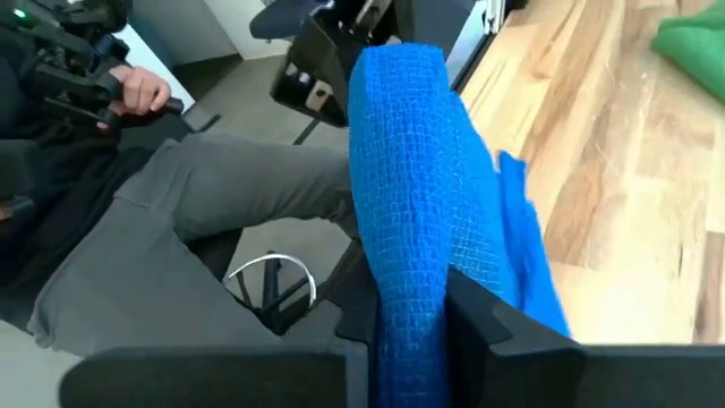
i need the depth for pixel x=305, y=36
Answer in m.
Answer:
approximately 0.189 m
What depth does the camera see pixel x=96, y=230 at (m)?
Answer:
approximately 0.597 m
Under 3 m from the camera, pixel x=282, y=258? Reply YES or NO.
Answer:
YES
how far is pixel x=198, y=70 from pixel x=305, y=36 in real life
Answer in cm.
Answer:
approximately 417.8 cm
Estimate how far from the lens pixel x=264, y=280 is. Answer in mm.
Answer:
approximately 1345 mm
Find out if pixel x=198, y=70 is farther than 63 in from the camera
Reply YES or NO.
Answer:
YES
